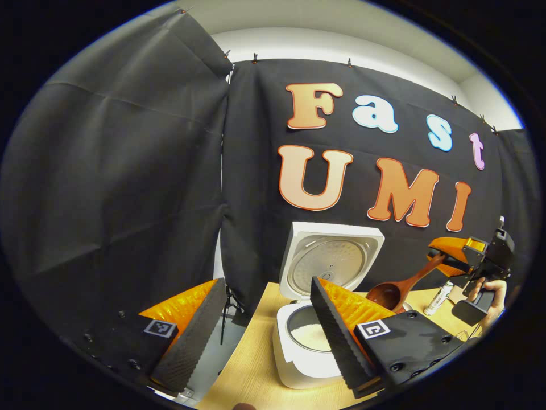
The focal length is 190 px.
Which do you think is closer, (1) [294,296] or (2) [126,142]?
(2) [126,142]

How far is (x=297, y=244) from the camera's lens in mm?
362

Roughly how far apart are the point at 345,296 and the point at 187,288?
78.5 cm

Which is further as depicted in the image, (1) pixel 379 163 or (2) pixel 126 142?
(1) pixel 379 163

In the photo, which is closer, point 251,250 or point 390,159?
point 390,159

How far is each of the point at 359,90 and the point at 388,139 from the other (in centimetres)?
31.6

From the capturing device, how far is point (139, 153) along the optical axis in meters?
0.372

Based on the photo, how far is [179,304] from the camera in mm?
94

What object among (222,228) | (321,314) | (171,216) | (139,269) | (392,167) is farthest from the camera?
(222,228)

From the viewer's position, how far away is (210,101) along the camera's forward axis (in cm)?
65.7

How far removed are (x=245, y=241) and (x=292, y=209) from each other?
0.319m

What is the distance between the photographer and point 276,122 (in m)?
0.787

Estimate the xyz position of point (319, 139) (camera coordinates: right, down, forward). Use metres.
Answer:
(0.207, -0.328, 0.743)

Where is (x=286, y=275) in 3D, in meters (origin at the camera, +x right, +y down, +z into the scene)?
(0.032, 0.188, 0.394)

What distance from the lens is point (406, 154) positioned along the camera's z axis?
63.8 cm

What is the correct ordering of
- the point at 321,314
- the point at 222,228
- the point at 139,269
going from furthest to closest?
1. the point at 222,228
2. the point at 139,269
3. the point at 321,314

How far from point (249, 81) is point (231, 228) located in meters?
0.926

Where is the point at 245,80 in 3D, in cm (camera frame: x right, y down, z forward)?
(-14.3, -77.8, 77.2)

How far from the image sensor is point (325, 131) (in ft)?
2.396

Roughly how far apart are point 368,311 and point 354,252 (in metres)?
0.338

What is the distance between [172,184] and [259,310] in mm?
589

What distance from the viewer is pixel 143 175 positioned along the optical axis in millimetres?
402

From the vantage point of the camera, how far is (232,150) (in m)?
0.837
